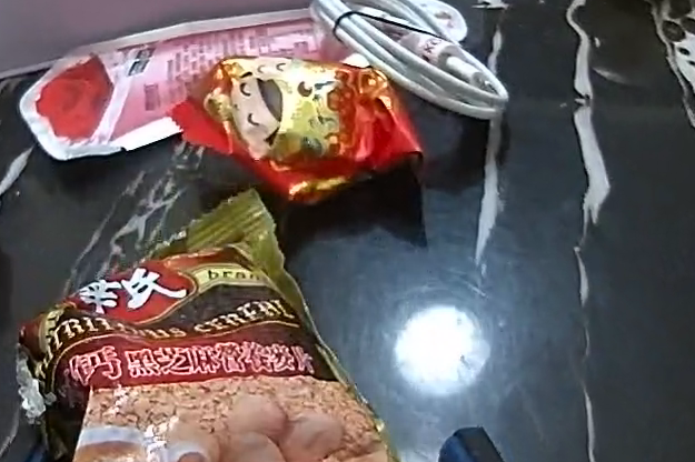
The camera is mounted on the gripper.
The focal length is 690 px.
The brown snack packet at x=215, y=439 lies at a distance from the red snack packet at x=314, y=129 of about 9.5cm.
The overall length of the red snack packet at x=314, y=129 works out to 6.4cm.
